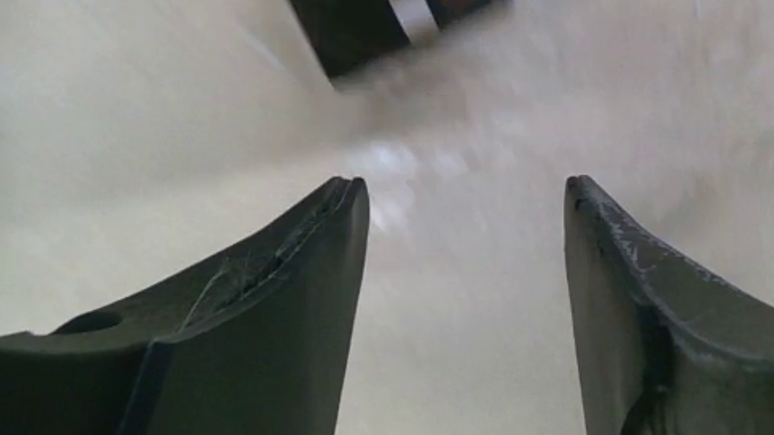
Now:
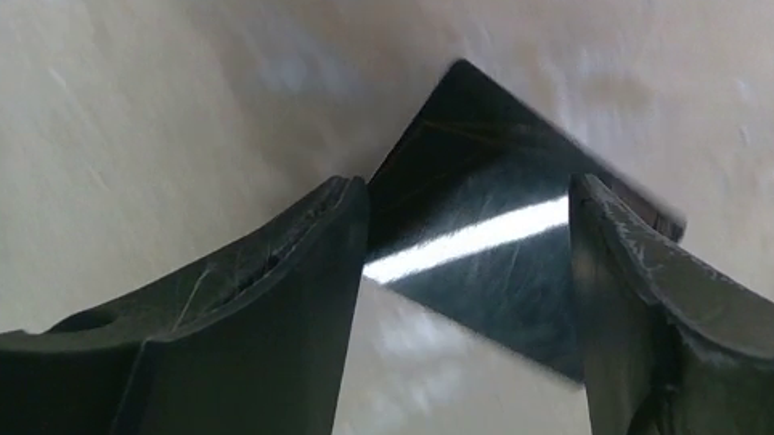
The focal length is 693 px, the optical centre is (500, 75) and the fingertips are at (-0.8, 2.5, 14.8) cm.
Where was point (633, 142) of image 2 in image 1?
[583, 2]
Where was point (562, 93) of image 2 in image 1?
out of view
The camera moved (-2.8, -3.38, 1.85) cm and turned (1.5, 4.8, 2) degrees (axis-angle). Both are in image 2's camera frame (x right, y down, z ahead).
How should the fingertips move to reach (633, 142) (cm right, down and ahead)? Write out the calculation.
Match in image 1: (583, 2)
Lens distortion: small
Without the rotation = (583, 2) rotated by (-1.5, -4.8, -2) degrees = (522, 19)
Shift in y = 19 - 142 = -123 px
Pixels from centre = 19 - 75 = -56 px
Depth = (focal length · move down - pixels from centre · move ahead) / shift = (693 · (-3.38) - (-56) · 1.85) / (-123) = (-2342.34 - (-103.6)) / (-123) = -2238.74 / (-123) = 18.2 cm
Right of the camera = (x - centre x) · depth / focal length = (633 - 500) · 18.2 / 693 = 3.5 cm
Down from the camera = (y - centre y) · depth / focal length = (142 - 75) · 18.2 / 693 = 1.8 cm
Offset = (right, down, depth) - fingertips = (3.5, 1.8, 18.2) - (-0.8, 2.5, 14.8) = (4.3, -0.7, 3.4) cm
Between the fingers? no
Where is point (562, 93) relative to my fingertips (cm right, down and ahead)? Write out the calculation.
Match in image 1: out of view, so can't triangulate
Depth by eye ≈ 17.0 cm
Right of the camera = (x - centre x) · depth / focal length = (562 - 500) · 17.0 / 693 = 1.5 cm
Down from the camera = (y - centre y) · depth / focal length = (93 - 75) · 17.0 / 693 = 0.4 cm
Offset = (right, down, depth) - fingertips = (1.5, 0.4, 17.0) - (-0.8, 2.5, 14.8) = (2.3, -2.1, 2.2) cm
Between the fingers? no
